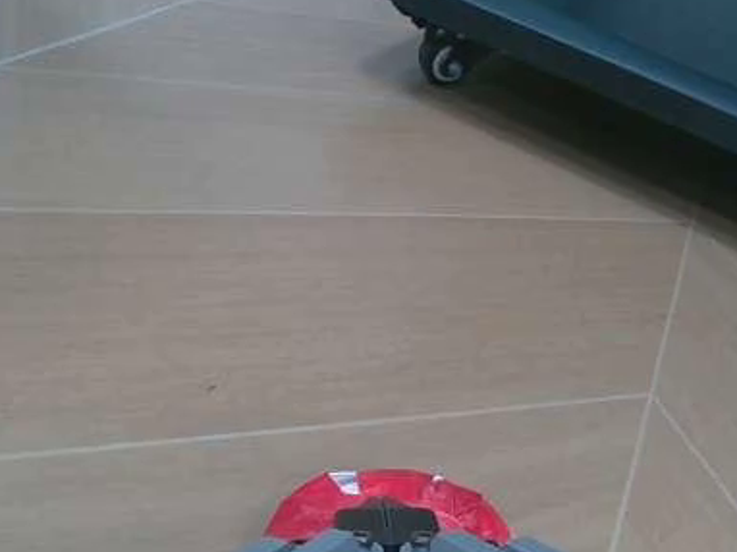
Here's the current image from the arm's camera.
The depth of the spot at pixel (319, 336) exceeds that of the spot at pixel (191, 410) by 50 millimeters.
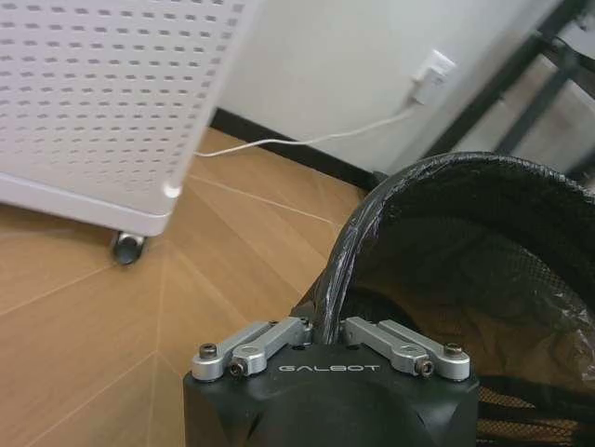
The depth of the spot at pixel (301, 77) exceeds that of the spot at pixel (232, 14) by 557 millimeters.
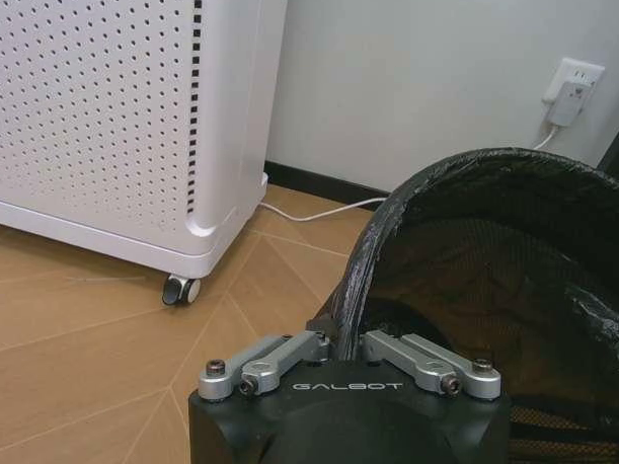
The depth of the spot at pixel (300, 250) exceeds that of the spot at pixel (74, 203) by 250 millimeters.
